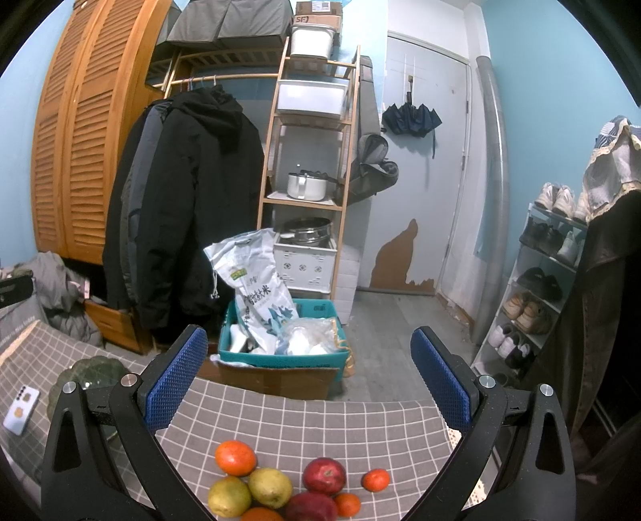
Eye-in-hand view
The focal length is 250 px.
the teal box at column 281, row 345 range from camera: 66 centimetres
3D dist the teal box at column 281, row 345 to the large orange at column 235, row 458: 39 centimetres
point column 499, row 276 observed depth: 114 centimetres
point column 499, row 276–point column 375, row 320 distance: 82 centimetres
nearer to lens (the white rice sack at column 257, row 285 / the large orange at column 235, row 458): the large orange
point column 375, row 320 distance from viewpoint: 144 centimetres
point column 480, row 136 depth: 129 centimetres
point column 495, row 311 camera distance: 114 centimetres
